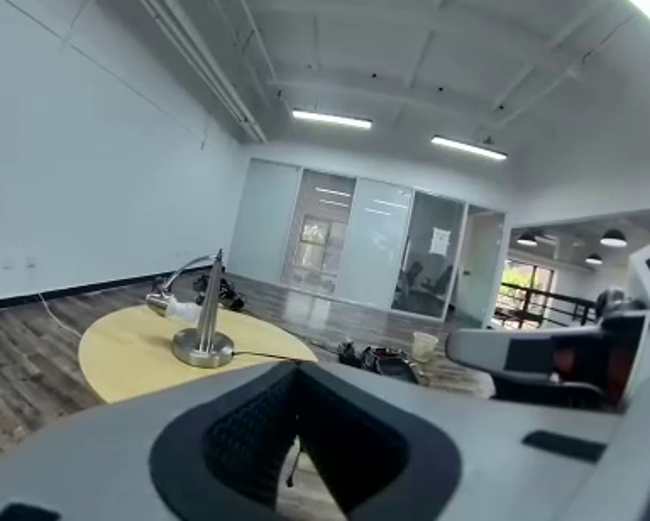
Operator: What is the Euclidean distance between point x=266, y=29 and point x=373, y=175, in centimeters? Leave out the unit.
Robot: 307
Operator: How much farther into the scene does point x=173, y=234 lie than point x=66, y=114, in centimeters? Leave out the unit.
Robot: 201
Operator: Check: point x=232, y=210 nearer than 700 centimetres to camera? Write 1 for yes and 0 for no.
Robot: 1
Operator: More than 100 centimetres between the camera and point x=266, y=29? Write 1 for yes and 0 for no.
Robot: 1
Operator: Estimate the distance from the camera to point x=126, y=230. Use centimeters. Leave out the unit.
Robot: 233
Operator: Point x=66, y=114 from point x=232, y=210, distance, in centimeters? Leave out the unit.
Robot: 361
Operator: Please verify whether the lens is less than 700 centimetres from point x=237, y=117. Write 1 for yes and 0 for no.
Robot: 1
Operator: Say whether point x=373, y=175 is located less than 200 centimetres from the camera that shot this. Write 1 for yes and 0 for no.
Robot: 0
